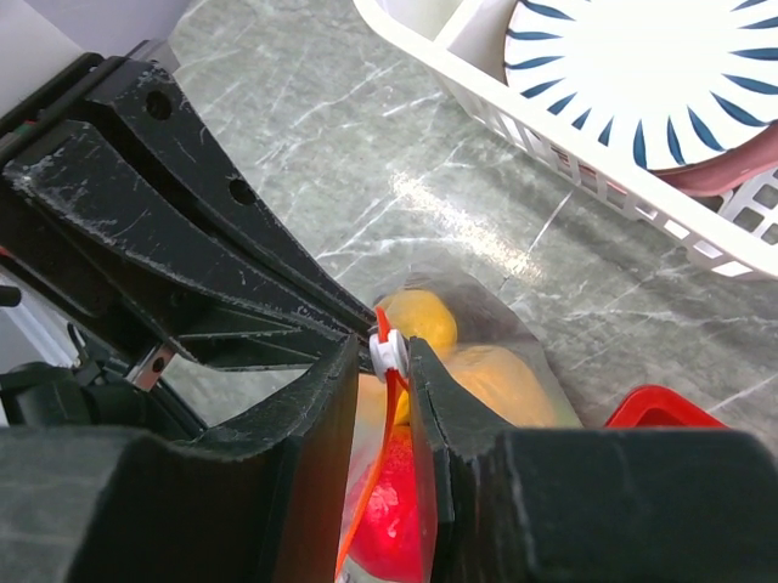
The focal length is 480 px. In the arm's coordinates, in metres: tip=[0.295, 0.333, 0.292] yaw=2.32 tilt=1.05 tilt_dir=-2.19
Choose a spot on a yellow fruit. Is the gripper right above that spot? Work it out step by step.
Yellow fruit: pixel (417, 312)
Where the gripper would land: (396, 348)
Error right in the picture: about -0.019 m, after correcting for the viewing angle (in raw pixels, the point is right of the landing spot)
Error up in the picture: about 0.019 m
Picture right, in the arm's axes = (cos(yaw), sin(yaw)) = (cos(2.32), sin(2.32)) = (-0.681, 0.732)
Picture up, in the arm's axes = (-sin(yaw), cos(yaw)) = (-0.732, -0.681)
Move = error right * picture right + error up * picture up = -0.019 * (-0.681, 0.732) + 0.019 * (-0.732, -0.681) = (-0.001, -0.027) m
New position = tip + move = (0.295, 0.333) + (-0.001, -0.027) = (0.294, 0.306) m
Length of the move = sqrt((-0.001)^2 + (-0.027)^2) = 0.027 m
Lined up (within 0.02 m)? 0.027 >= 0.02, so no
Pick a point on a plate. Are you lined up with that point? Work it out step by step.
Plate: pixel (669, 81)
Where the gripper would land: (396, 348)
Error right in the picture: about 0.128 m
Error up in the picture: about 0.185 m
Picture right, in the arm's axes = (cos(yaw), sin(yaw)) = (cos(2.32), sin(2.32)) = (-0.681, 0.732)
Picture up, in the arm's axes = (-sin(yaw), cos(yaw)) = (-0.732, -0.681)
Move = error right * picture right + error up * picture up = 0.128 * (-0.681, 0.732) + 0.185 * (-0.732, -0.681) = (-0.223, -0.032) m
New position = tip + move = (0.295, 0.333) + (-0.223, -0.032) = (0.072, 0.301) m
Length of the move = sqrt((-0.223)^2 + (-0.032)^2) = 0.225 m
Lined up (within 0.02 m)? 0.225 >= 0.02, so no
